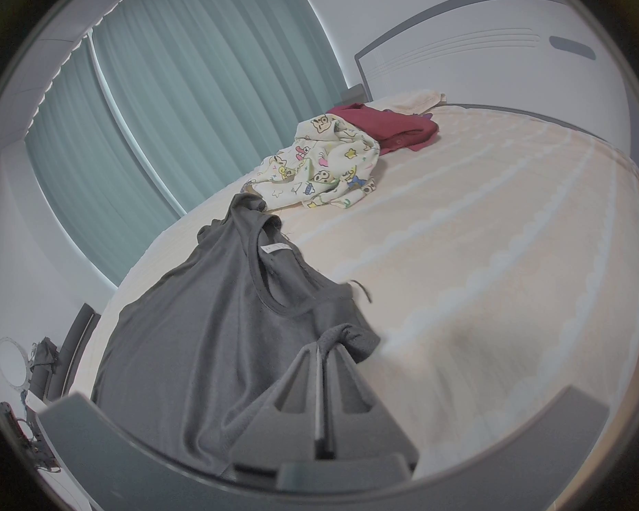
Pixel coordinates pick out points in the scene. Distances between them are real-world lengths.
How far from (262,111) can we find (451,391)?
5.475ft

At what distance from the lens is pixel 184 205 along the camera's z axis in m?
1.33

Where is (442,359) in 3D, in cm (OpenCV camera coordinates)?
(7.2, 6.1, 8.3)

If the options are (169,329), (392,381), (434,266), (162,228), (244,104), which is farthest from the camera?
(162,228)

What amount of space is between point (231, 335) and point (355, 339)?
0.12 meters

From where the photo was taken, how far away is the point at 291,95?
43.70 inches

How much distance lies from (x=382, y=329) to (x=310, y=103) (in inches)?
67.62

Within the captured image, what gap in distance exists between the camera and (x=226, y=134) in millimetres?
1132

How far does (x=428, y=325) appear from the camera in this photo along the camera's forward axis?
0.10 m

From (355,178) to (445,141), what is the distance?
0.27m

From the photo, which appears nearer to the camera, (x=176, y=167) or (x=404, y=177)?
(x=404, y=177)

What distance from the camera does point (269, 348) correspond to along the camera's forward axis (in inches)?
5.21

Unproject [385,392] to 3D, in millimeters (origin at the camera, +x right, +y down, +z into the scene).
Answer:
(39, 80, 85)

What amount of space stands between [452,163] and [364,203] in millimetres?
172

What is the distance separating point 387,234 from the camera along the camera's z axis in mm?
175

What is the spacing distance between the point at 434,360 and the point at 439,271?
6.8cm

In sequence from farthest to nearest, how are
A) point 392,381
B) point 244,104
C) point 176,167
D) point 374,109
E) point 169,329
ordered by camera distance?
1. point 176,167
2. point 244,104
3. point 374,109
4. point 169,329
5. point 392,381

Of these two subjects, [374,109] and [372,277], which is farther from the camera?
[374,109]

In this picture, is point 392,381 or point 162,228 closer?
point 392,381

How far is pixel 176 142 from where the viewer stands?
40.27 inches

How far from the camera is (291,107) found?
1157mm

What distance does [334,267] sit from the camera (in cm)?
17.2

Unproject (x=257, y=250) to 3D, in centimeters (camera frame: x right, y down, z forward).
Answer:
(-7.6, -0.6, 21.2)
